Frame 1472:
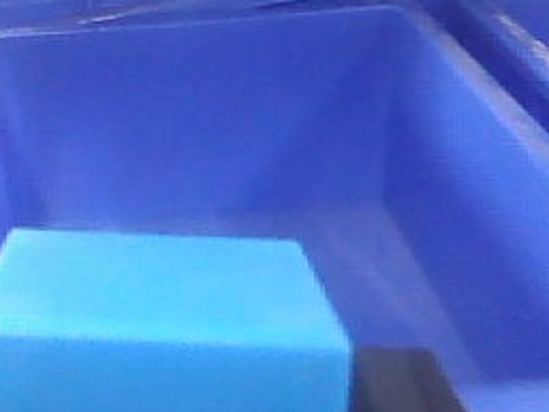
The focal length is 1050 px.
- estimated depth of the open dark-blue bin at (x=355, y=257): 79.1cm.
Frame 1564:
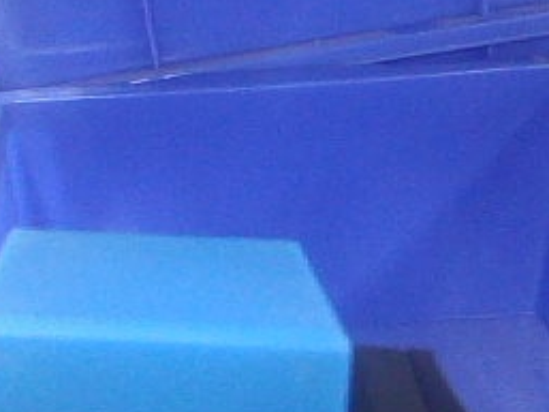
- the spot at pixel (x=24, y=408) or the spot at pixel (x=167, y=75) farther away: The spot at pixel (x=167, y=75).
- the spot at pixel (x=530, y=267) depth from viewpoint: 66.1cm.
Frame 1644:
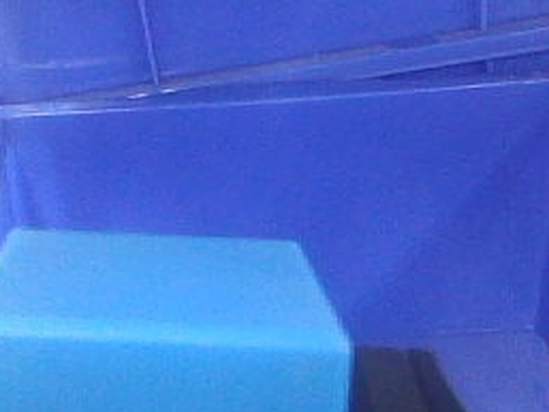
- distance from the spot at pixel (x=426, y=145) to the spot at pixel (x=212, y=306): 52.0cm.
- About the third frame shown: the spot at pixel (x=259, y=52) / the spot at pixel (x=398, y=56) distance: 7.7cm.
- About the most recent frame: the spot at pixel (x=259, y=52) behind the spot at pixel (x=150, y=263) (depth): 49.4cm.
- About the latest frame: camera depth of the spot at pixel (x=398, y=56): 61.2cm.
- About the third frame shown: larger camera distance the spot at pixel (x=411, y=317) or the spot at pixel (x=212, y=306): The spot at pixel (x=411, y=317).
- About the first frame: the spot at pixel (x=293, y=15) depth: 77.5cm.
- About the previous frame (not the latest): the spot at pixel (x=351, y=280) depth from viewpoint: 64.9cm.
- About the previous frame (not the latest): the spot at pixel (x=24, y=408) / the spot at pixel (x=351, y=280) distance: 55.8cm.
